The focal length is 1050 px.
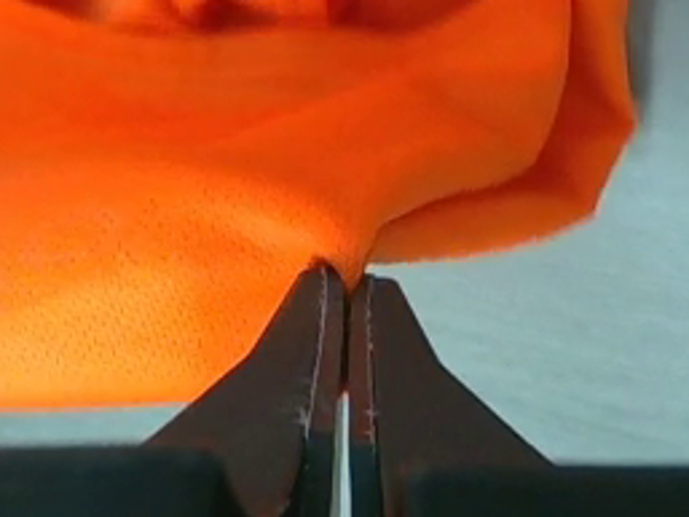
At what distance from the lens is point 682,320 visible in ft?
0.930

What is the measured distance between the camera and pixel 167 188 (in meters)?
0.172

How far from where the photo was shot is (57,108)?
0.868 feet

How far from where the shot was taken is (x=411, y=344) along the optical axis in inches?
4.41

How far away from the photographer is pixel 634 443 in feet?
1.005

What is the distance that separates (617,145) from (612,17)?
0.032m

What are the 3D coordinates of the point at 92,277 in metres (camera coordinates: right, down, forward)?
(-0.041, 0.003, 0.172)

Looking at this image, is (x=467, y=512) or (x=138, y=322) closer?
(x=467, y=512)

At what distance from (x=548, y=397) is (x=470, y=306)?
3.5 cm

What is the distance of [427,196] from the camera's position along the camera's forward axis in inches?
7.82

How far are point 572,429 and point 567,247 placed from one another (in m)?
0.059

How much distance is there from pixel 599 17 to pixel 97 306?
146 millimetres

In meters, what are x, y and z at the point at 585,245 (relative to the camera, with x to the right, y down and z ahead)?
(0.066, -0.004, 0.288)

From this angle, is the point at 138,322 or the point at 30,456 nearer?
the point at 30,456

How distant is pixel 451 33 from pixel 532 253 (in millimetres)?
72

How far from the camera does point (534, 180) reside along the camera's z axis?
0.797 ft

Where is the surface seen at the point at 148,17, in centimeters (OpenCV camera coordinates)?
(-5.8, -7.1, 30.6)

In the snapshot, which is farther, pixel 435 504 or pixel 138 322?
pixel 138 322

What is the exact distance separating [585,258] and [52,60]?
158mm

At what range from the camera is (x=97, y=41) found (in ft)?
0.964

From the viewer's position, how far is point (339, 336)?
0.116 m
